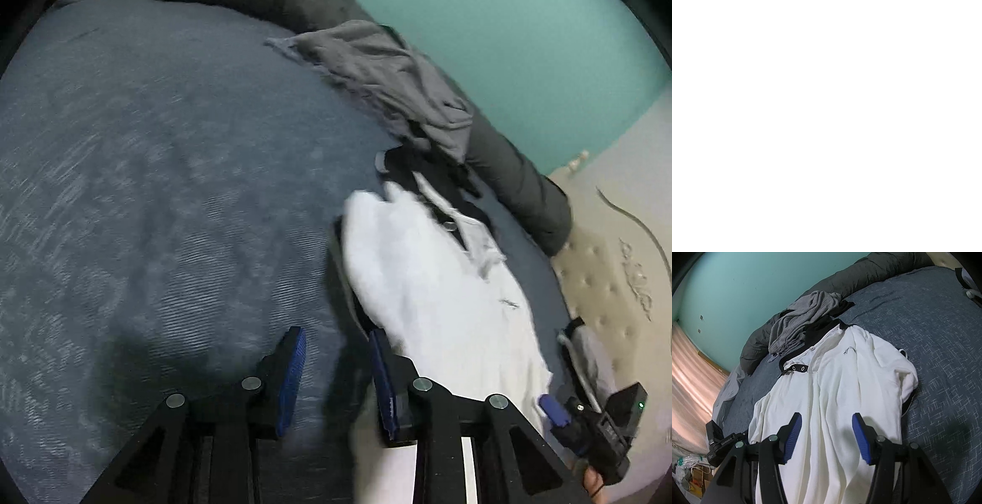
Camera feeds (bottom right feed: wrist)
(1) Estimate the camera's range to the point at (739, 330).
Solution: 920 mm
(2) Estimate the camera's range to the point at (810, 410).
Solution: 184 mm
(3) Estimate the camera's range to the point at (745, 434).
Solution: 248 mm
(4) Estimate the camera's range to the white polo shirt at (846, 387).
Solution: 166 mm
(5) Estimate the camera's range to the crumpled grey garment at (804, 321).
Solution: 476 mm
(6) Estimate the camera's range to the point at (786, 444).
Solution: 68 mm
